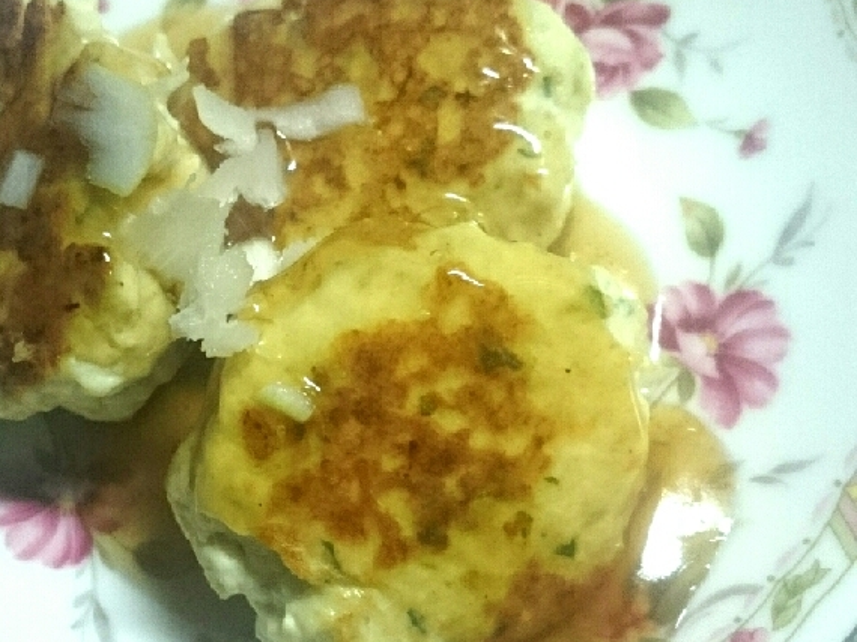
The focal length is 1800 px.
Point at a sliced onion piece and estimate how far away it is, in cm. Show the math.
Position in the image: (113, 128)
Endpoints: (92, 65), (133, 190)
Span in the image = √((133 - 92)² + (190 - 65)²) = 132 px
Physical span ≈ 2.0 cm
Distance = focal length · physical span / span in the image = 1800 · 2.0 / 132 = 27.3 cm
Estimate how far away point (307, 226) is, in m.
0.277
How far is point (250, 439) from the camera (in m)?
0.256
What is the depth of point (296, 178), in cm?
27.9
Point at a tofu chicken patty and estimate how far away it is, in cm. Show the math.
Position in the image: (417, 451)
Endpoints: (259, 636), (597, 271)
Span in the image = √((597 - 259)² + (636 - 271)²) = 497 px
Physical span ≈ 7.1 cm
Distance = focal length · physical span / span in the image = 1800 · 7.1 / 497 = 25.7 cm
